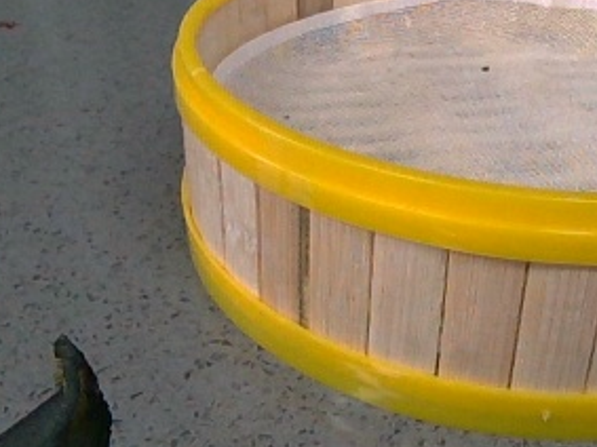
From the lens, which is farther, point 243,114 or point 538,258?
point 243,114

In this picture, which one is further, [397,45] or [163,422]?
[397,45]

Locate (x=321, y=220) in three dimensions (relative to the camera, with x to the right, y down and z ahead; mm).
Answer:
(6, -1, 193)

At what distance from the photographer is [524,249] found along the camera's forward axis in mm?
173

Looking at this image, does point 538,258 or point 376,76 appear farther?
point 376,76

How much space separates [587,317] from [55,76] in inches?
11.55

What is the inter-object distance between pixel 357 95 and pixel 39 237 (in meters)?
0.119

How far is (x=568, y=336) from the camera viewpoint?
18.4 cm

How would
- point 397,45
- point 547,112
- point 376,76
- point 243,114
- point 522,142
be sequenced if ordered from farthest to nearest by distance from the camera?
point 397,45 → point 376,76 → point 547,112 → point 522,142 → point 243,114

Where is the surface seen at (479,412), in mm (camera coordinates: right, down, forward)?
(44, 45, 198)

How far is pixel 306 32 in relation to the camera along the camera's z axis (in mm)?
330

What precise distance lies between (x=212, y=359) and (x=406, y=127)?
0.107 meters

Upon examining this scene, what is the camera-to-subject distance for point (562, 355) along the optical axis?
18.7 cm

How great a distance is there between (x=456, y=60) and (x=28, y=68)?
0.202 meters

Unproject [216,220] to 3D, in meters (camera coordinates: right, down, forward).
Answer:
(-0.022, -0.001, 0.234)

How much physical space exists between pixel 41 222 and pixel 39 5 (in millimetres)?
243

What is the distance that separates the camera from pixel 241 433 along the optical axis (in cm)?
20.5

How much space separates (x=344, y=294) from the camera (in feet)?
0.655

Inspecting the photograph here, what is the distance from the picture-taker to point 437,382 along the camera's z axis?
7.78 inches

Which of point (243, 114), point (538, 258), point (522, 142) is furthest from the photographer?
point (522, 142)

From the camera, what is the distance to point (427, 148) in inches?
10.70

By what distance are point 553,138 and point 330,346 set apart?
120 mm

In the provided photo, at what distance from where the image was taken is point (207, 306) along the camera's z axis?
0.248m
